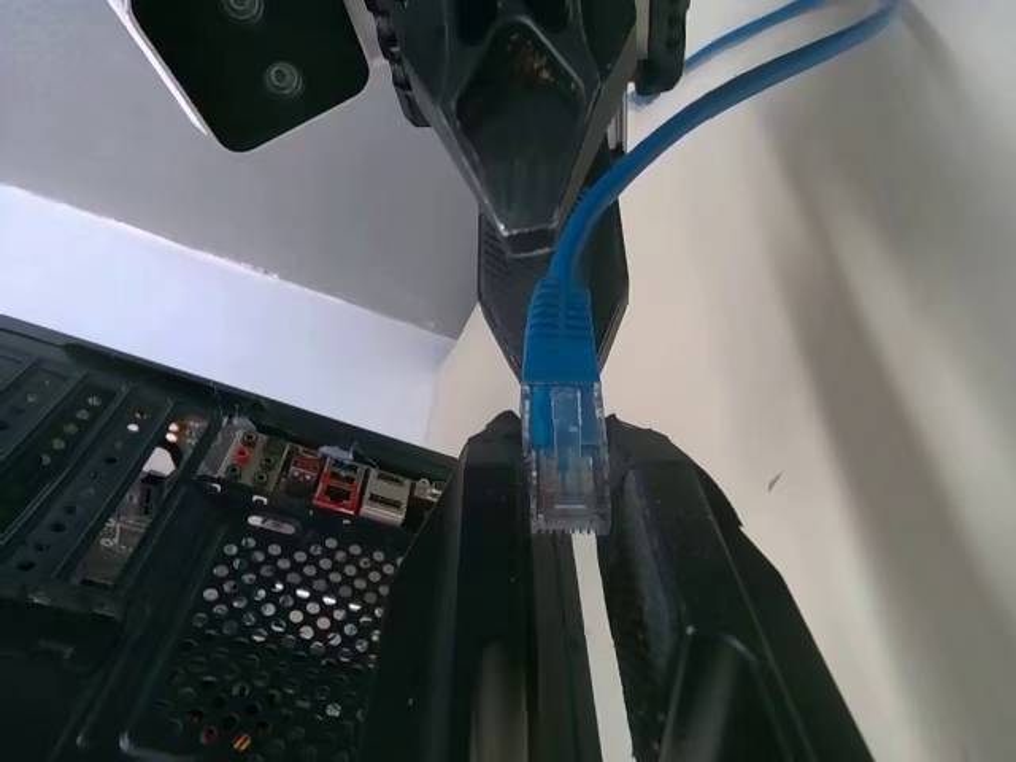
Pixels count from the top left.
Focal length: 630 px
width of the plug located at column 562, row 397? 1.1 centimeters
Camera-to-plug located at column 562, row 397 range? 8.8 centimeters
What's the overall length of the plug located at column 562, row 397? 3.9 centimeters
